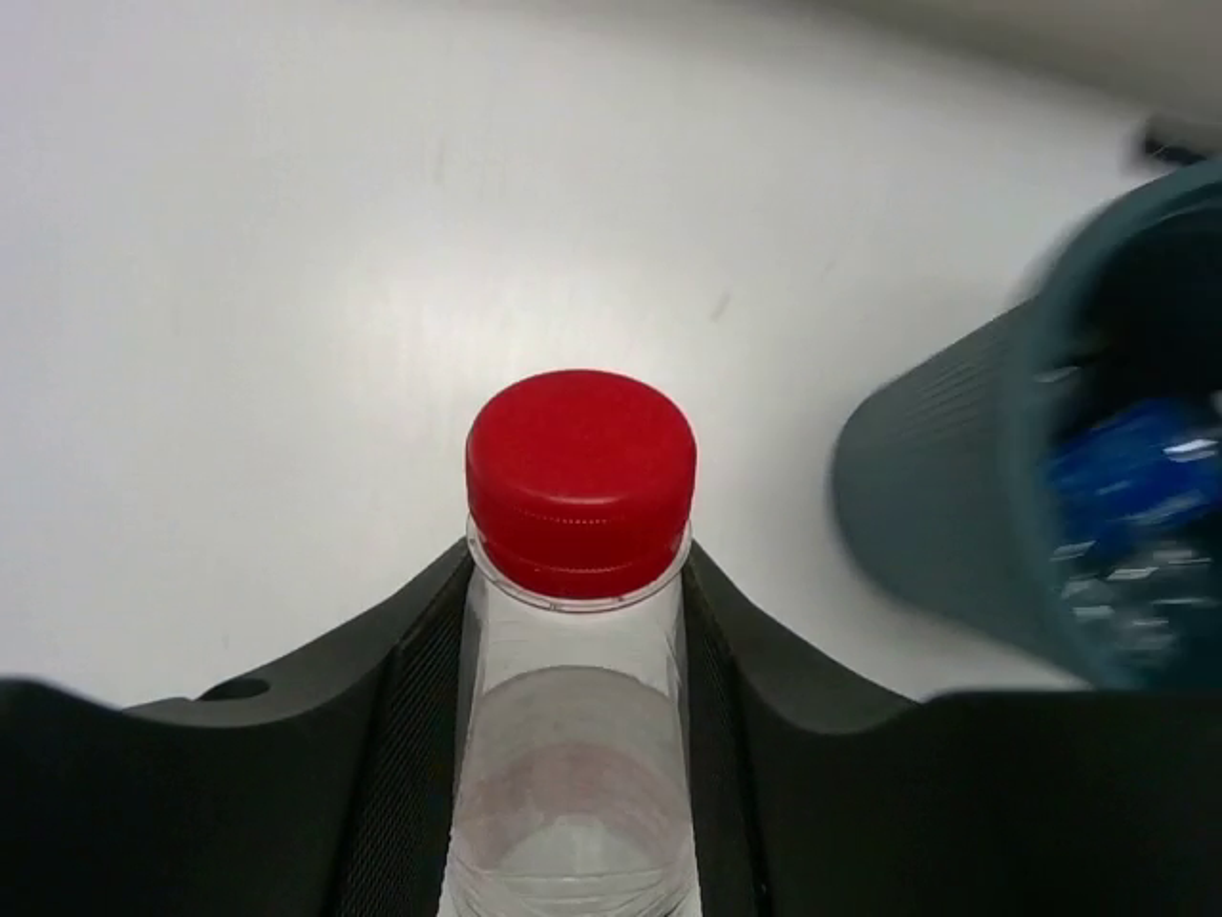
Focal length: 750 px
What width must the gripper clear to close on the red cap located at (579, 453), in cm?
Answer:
Maybe 3.4 cm.
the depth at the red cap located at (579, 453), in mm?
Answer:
Roughly 115 mm.
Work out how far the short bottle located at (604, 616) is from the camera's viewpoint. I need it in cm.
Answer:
Somewhere near 11.8 cm.
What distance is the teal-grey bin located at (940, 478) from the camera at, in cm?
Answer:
Around 33.1 cm.
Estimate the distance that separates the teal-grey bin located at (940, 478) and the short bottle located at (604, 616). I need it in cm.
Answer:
~26.0 cm
